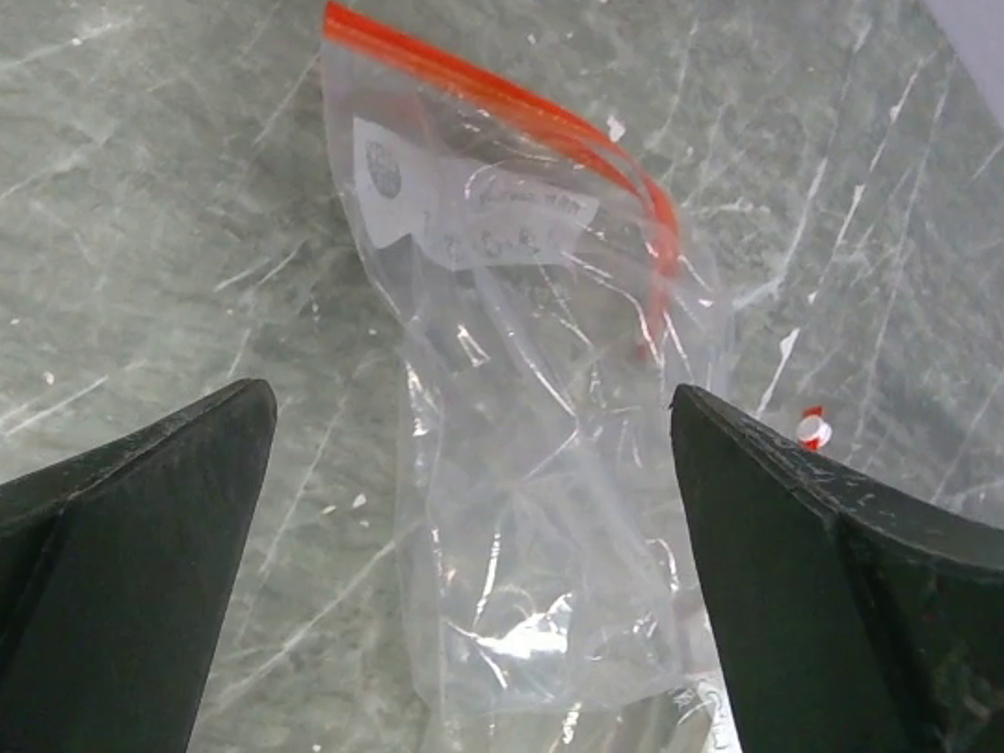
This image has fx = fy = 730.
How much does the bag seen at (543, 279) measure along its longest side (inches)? roughly 12.4 in
